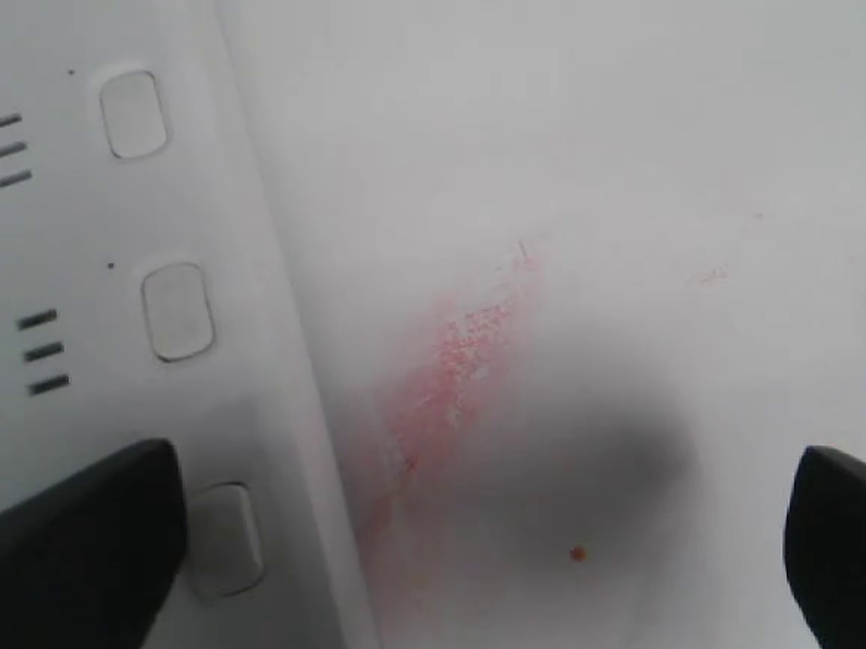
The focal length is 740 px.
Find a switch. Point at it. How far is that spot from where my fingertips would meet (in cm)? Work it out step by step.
Where the fingertips would meet: pixel (486, 533), depth ≈ 12.0 cm
Switch: pixel (135, 123), depth ≈ 14.1 cm
Forward = object depth - fingertip depth = 14.1 - 12.0 = 2.1 cm
Right of the fingertips ≈ -6.6 cm
Down from the fingertips ≈ -7.2 cm
Straight-line distance = √(forward² + right² + down²) = √(2.1² + (-6.6)² + (-7.2)²) = 10.0 cm
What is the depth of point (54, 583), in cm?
8.8
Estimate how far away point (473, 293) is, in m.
0.16
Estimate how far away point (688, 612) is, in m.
0.15
